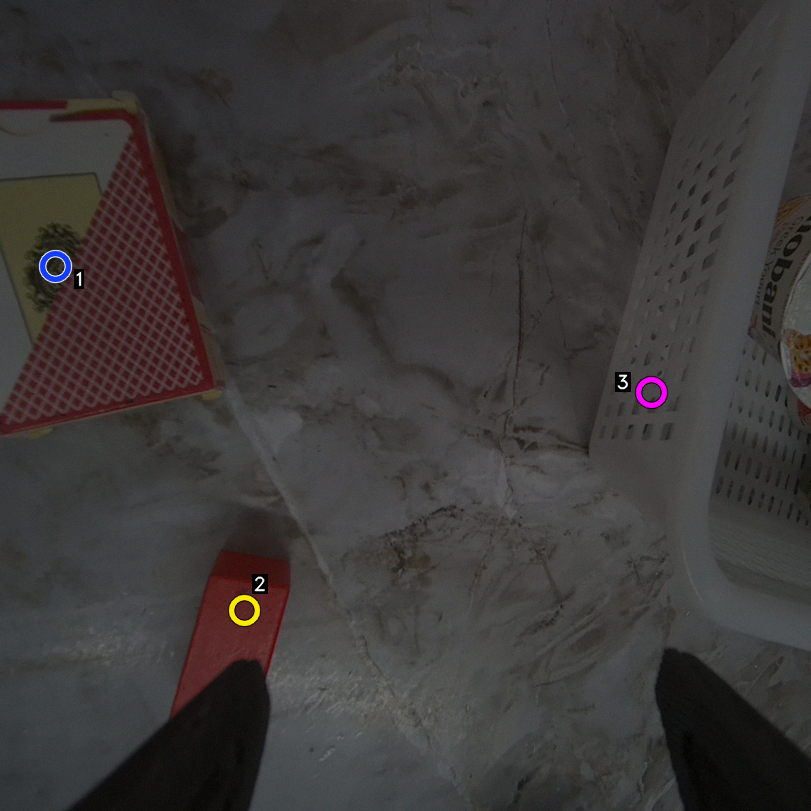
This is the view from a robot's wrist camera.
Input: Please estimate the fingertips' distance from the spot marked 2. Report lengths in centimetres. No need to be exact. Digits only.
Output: 10
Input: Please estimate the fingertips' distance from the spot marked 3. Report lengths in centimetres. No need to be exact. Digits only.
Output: 12
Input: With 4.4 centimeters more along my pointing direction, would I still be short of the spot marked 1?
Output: Yes.
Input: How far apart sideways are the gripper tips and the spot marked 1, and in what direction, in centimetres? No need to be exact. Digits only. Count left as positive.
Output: +13
